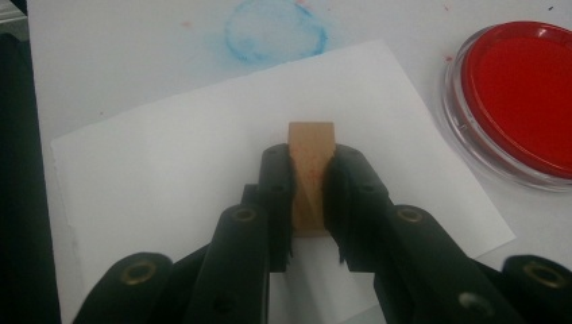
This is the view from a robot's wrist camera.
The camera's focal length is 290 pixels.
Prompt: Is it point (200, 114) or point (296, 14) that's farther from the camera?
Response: Point (296, 14).

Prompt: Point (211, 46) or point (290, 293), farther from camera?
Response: Point (211, 46).

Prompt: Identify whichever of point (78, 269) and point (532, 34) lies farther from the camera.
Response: Point (532, 34).

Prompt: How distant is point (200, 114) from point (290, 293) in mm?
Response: 78 millimeters.

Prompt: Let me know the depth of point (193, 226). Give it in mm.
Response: 105 millimeters.

